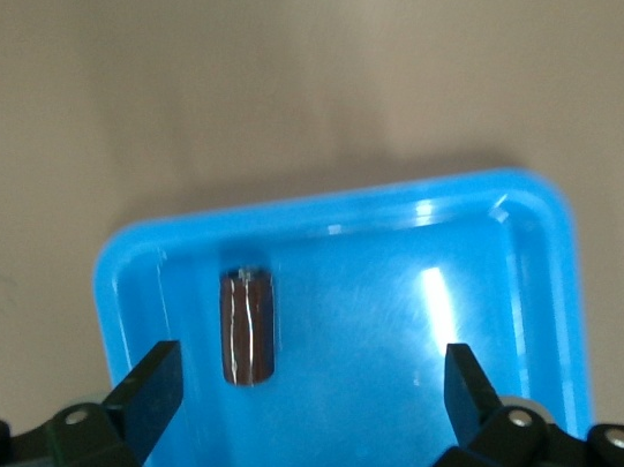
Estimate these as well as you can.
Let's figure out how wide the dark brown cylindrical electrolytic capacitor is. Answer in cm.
2.9 cm
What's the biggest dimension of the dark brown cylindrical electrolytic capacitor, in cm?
6.3 cm
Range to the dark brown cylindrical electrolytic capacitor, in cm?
24.2 cm
